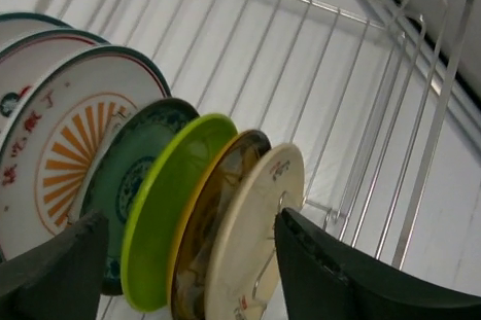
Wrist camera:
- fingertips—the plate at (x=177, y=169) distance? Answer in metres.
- 0.101 metres in a straight line.
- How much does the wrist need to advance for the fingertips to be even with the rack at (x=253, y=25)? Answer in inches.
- Approximately 11.6 inches.
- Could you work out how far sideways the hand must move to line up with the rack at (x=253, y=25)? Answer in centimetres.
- It's 6.5 centimetres to the right.
